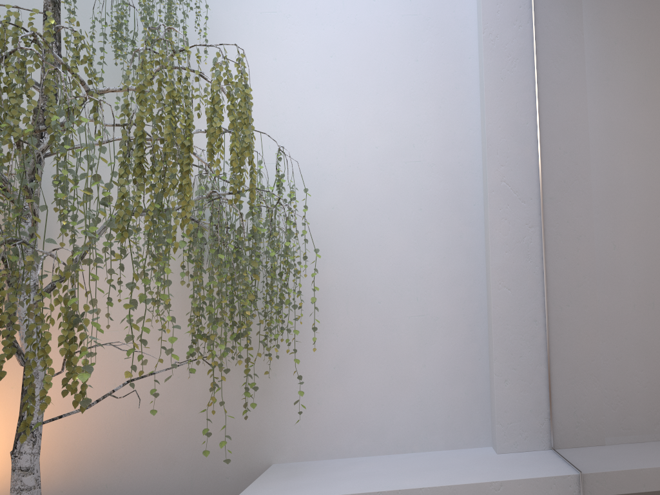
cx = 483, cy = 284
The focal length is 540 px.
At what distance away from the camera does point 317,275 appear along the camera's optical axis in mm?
2963

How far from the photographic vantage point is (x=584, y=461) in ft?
7.52

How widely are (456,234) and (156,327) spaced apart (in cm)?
165

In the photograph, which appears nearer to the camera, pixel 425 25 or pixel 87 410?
pixel 87 410

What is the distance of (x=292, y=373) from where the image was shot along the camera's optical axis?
114 inches

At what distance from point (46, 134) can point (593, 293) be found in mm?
2416

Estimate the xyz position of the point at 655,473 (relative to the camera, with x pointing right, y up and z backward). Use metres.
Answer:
(0.52, -0.56, -1.60)

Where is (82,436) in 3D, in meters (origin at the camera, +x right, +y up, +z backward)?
(-2.01, -0.77, -2.75)

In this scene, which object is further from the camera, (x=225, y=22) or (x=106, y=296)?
(x=225, y=22)

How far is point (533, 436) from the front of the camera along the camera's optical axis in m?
2.83

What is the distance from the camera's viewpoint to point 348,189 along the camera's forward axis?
9.92 ft

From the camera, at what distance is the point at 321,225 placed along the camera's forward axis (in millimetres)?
2989

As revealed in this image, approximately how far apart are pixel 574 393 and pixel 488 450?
0.73m

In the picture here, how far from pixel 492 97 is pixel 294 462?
7.27 ft

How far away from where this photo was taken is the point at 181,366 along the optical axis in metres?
2.84

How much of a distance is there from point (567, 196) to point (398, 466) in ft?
4.97

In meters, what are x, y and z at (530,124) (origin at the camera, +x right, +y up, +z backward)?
(0.25, 0.88, -2.99)

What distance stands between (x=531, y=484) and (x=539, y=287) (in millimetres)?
1031

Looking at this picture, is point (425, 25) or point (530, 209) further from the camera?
point (425, 25)

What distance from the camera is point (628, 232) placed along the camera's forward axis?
1760 mm

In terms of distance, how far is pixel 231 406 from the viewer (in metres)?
2.85
